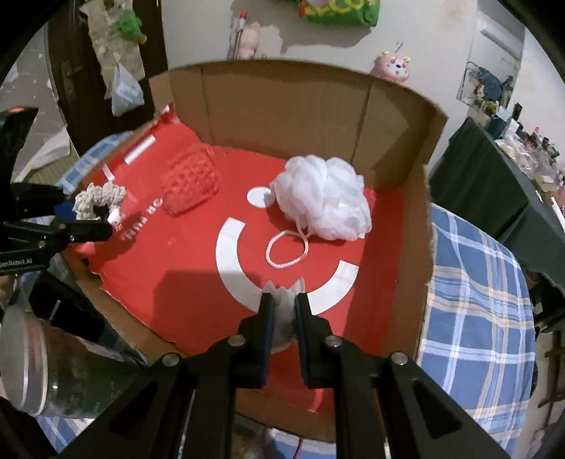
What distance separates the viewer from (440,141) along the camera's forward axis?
2.628ft

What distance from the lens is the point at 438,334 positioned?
0.503ft

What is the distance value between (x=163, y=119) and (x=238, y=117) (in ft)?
0.401

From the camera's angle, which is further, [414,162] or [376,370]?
[414,162]

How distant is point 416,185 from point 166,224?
0.847 ft

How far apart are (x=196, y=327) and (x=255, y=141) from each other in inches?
9.38

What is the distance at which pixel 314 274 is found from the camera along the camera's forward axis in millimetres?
186

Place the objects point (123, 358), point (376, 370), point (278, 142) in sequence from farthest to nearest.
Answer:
point (278, 142) > point (123, 358) > point (376, 370)

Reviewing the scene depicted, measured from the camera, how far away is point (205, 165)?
0.198 metres

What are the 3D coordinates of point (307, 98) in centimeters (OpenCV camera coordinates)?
(2.6, -15.8, 19.4)

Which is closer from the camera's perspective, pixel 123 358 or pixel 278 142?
pixel 123 358

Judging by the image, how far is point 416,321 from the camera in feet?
0.321

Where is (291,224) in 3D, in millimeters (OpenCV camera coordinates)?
(9, -20, 214)

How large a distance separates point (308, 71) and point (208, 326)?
25.6cm

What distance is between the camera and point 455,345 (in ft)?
0.471

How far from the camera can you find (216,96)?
22.6cm

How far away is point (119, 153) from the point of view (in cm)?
20.6

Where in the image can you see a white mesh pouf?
(323,199)
